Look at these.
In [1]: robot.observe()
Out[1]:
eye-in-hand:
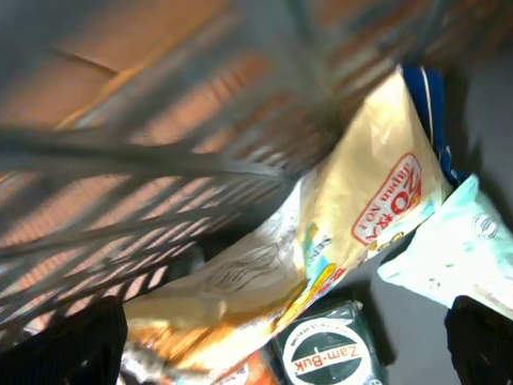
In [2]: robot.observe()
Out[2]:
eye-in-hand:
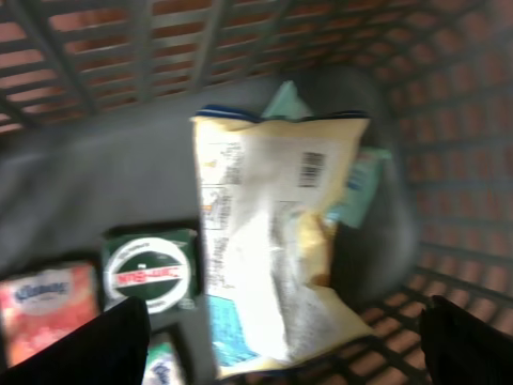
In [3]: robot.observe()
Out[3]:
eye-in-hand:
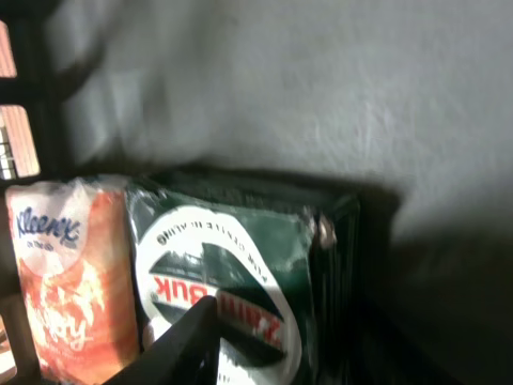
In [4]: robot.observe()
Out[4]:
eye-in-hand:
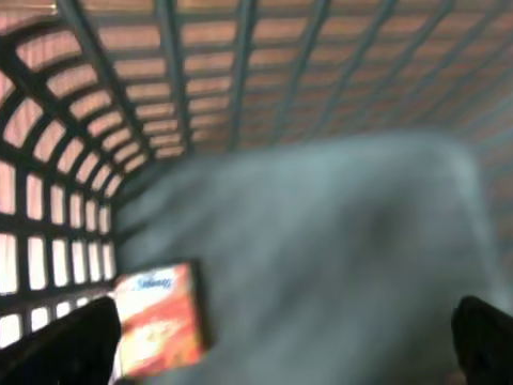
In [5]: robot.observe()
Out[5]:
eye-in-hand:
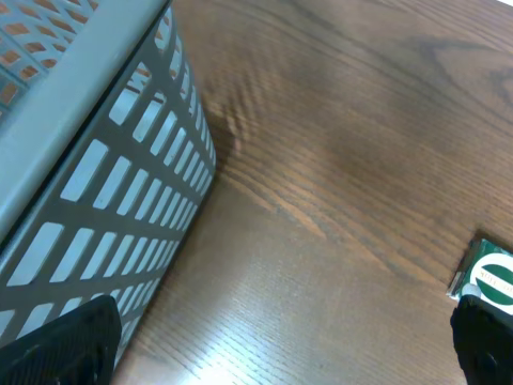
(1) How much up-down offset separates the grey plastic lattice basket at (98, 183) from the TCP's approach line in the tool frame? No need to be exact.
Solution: Nudge it 10 millimeters up.
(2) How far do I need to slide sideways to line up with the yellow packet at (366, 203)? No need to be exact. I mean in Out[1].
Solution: It's 33 millimeters right.
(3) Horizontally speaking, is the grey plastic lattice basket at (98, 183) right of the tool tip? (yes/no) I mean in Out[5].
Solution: No
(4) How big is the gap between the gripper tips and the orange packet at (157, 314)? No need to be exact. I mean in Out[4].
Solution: Approximately 189 millimeters.
